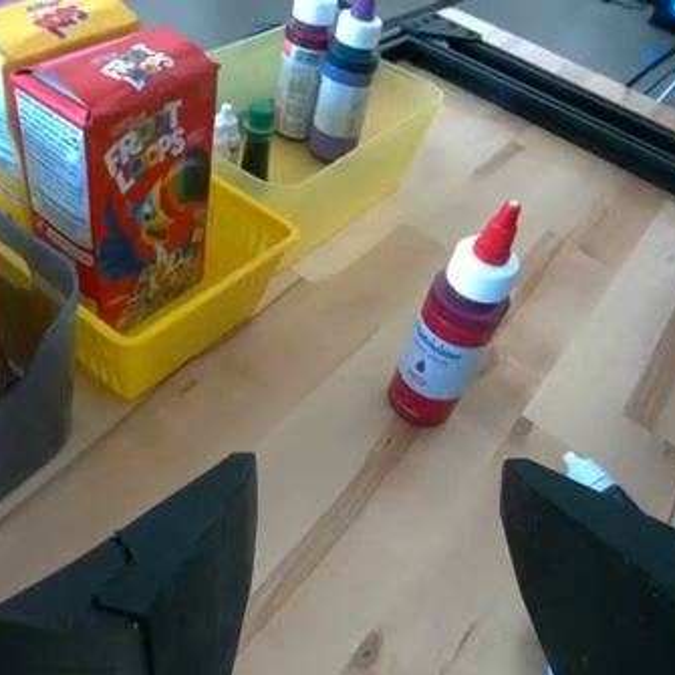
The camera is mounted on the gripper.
**which is closer to the gripper's fingertips, the small purple bottle at pixel x=301, y=37 or the green cap at pixel x=260, y=119? give the object's name. Answer in JSON.**
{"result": "green cap"}

**Would the yellow tray at pixel x=136, y=359 be described as being to the right of the gripper? Answer in JSON.**
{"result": false}

**Would a straight-line move of 20 cm from the gripper's fingertips be enough to reach the small red-bodied bottle at pixel x=466, y=303? Answer in JSON.**
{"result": true}

**To get the yellow tray at pixel x=136, y=359 over to the small purple bottle at pixel x=301, y=37, would it have to move closer to the camera or farther from the camera? Answer in JSON.**
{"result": "farther"}

**Tell me whether the green cap at pixel x=260, y=119 needs to go down or up in the image to reach the yellow tray at pixel x=136, y=359. Answer in JSON.**
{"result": "down"}

